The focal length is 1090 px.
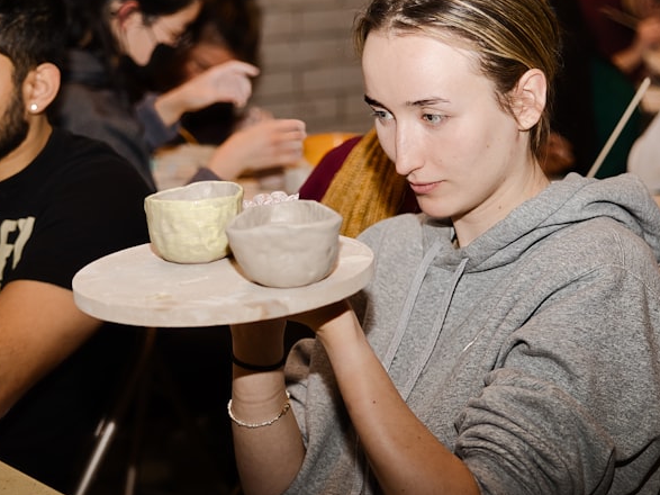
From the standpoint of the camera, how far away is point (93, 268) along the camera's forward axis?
3.41ft

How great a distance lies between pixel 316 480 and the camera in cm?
136

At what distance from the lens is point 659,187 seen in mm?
2811

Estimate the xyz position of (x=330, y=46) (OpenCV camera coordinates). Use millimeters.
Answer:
(0, -824, 4427)

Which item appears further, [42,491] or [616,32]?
[616,32]

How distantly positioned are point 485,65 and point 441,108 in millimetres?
69

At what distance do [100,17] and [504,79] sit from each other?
1.77m

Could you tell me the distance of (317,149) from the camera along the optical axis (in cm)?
259

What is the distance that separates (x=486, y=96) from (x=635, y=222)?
0.24m

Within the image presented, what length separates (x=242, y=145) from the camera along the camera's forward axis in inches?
88.3

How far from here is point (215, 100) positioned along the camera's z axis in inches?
102

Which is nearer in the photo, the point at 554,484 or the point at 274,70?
the point at 554,484

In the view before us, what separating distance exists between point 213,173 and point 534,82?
107 centimetres

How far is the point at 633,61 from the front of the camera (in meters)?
4.42

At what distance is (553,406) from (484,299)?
0.75 feet

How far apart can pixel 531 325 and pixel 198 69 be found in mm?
2181

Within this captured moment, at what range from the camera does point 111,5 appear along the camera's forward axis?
2743mm

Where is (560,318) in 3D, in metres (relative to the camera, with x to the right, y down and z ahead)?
(0.24, 0.07, 1.15)

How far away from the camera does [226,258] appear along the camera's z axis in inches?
42.3

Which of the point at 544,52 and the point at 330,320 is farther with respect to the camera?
the point at 544,52

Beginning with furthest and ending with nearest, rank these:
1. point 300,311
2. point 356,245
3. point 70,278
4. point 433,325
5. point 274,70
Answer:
point 274,70 → point 70,278 → point 433,325 → point 356,245 → point 300,311

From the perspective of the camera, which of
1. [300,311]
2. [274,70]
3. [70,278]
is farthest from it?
[274,70]

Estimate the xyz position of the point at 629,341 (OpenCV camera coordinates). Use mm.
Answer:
(311, 97, 1147)
